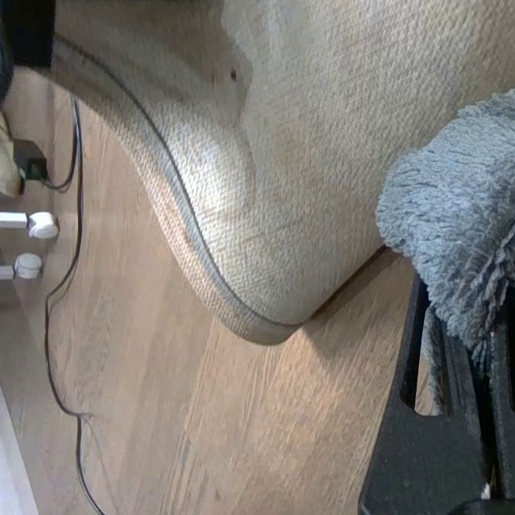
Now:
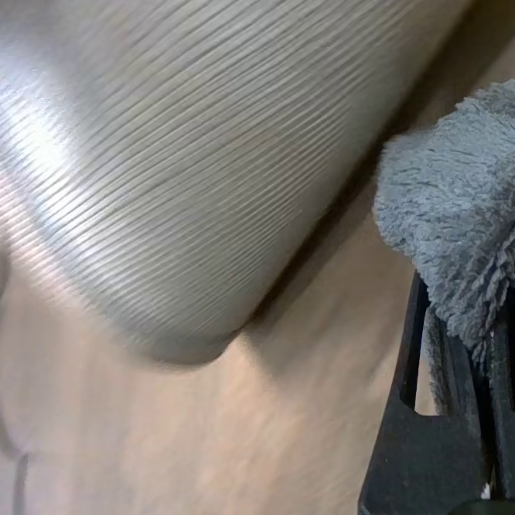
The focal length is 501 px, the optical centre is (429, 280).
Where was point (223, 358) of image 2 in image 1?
[286, 342]
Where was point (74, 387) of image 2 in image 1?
[139, 356]
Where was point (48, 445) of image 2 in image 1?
[107, 405]
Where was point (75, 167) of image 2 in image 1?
[230, 206]
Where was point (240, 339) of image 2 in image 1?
[300, 327]
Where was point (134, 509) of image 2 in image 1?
[188, 461]
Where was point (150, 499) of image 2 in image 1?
[204, 453]
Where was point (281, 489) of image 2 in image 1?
[322, 445]
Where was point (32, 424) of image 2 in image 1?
[92, 386]
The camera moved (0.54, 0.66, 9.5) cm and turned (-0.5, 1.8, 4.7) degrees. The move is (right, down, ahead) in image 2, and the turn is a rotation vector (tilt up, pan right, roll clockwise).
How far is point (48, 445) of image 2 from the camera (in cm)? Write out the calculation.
Match in image 1: (107, 405)
Lens distortion: small
Without the rotation = (107, 405) rotated by (0.5, -1.8, -4.7) degrees = (97, 430)
Parallax in x = 97 − 48 = 49 px
Pixels from centre = 97 − 429 = -332 px
Depth = (focal length × move right − pixels from centre × move ahead) ÷ parallax = (501 × 0.54 − (-332) × 9.5) ÷ 49 = (270.54 − (-3154)) ÷ 49 = 3424.54 ÷ 49 = 69.9 cm
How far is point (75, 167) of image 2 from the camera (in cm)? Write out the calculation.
Match in image 1: (230, 206)
Lens distortion: small
Without the rotation = (230, 206) rotated by (0.5, -1.8, -4.7) degrees = (206, 218)
Parallax in x = 206 − 75 = 131 px
Pixels from centre = 206 − 429 = -223 px
Depth = (focal length × move right − pixels from centre × move ahead) ÷ parallax = (501 × 0.54 − (-223) × 9.5) ÷ 131 = (270.54 − (-2118.5)) ÷ 131 = 2389.04 ÷ 131 = 18.2 cm
